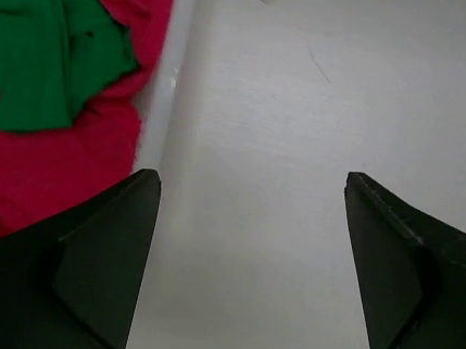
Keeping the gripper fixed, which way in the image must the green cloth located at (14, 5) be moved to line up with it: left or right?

right

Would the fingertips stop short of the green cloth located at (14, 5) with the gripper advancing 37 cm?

nope

